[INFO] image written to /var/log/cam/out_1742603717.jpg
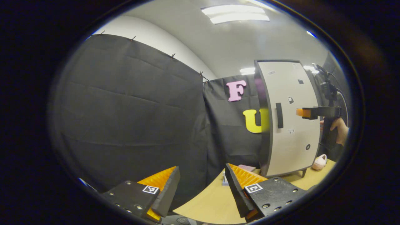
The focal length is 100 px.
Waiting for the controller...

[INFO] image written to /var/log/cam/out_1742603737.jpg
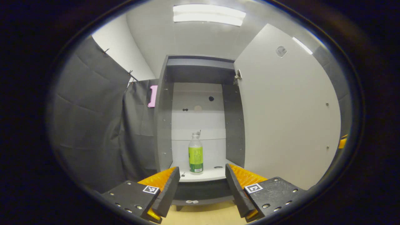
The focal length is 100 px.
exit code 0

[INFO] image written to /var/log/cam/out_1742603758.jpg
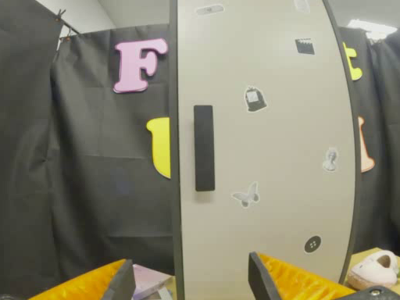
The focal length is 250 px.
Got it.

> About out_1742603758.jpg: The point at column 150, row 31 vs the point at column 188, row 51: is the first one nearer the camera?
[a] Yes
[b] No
b
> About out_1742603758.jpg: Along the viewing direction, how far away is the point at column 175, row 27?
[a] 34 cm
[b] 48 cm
b
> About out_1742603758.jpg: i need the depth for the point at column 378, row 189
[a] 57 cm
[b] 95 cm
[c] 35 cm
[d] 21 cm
b
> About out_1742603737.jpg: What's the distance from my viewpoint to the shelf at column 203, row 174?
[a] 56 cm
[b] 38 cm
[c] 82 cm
b
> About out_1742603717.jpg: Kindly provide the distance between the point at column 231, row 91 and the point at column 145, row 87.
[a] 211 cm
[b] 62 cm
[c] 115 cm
c
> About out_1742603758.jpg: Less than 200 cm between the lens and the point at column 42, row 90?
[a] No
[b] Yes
b
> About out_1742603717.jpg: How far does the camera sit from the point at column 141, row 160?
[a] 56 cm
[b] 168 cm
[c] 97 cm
a
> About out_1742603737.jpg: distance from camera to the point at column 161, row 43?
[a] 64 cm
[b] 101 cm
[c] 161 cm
c
